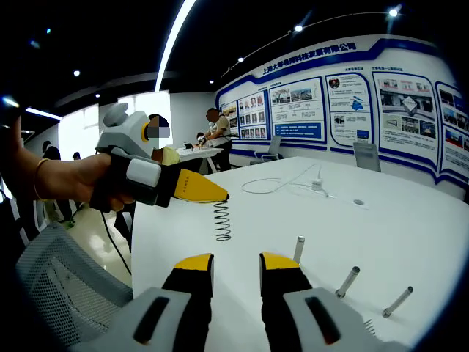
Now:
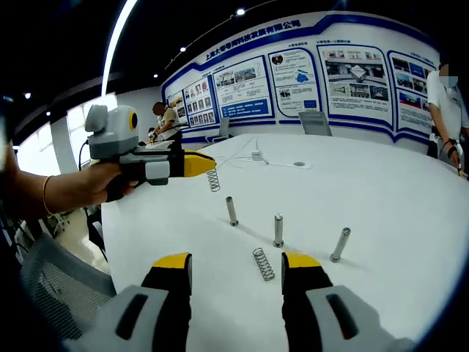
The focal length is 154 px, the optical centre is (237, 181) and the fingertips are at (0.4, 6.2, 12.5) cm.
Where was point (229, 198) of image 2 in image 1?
[302, 238]
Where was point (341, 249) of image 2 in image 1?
[397, 306]
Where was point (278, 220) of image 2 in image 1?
[357, 273]
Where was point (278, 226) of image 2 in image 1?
[353, 280]
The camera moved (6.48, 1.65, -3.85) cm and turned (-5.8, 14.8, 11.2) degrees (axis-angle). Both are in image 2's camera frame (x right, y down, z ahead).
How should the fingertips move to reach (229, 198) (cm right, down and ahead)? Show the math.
Match in image 1: (302, 238)
Lens distortion: too large to triangulate
Depth by eye ~ 26.9 cm
Right of the camera = (x - centre x) * depth / focal length = (229 - 237) * 26.9 / 154 = -1.4 cm
Down from the camera = (y - centre y) * depth / focal length = (198 - 181) * 26.9 / 154 = 3.0 cm
Offset = (right, down, depth) - fingertips = (-1.4, 3.0, 26.9) - (0.4, 6.2, 12.5) = (-1.8, -3.2, 14.4) cm
Between the fingers? no
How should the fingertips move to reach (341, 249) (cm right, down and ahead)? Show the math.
Match in image 1: (397, 306)
Lens distortion: too large to triangulate
Depth by eye ~ 15.4 cm
Right of the camera ~ 13.7 cm
Down from the camera ~ 9.0 cm
Offset = (right, down, depth) - fingertips = (13.7, 9.0, 15.4) - (0.4, 6.2, 12.5) = (13.3, 2.8, 2.9) cm
Between the fingers? no
